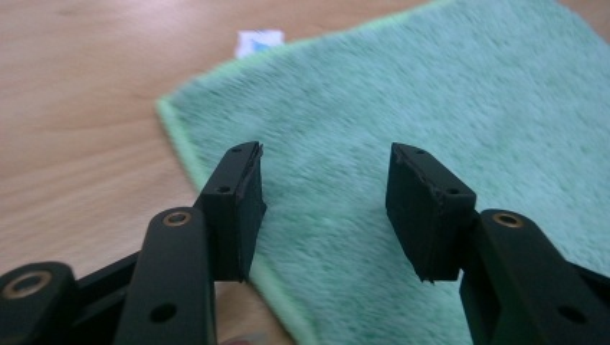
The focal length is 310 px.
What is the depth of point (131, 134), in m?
0.116
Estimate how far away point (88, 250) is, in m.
0.097
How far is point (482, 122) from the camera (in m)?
0.143
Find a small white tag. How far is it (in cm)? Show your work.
Location: (259, 42)
Edge pixels: (238, 44), (282, 44)
Apparent size = 282 - 238 = 44 px
Physical size: about 2.1 cm
Depth = focal length * physical size / apparent size = 310 * 2.1 / 44 = 14.8 cm
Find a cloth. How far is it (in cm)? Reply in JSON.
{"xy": [432, 92], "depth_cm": 14.6}
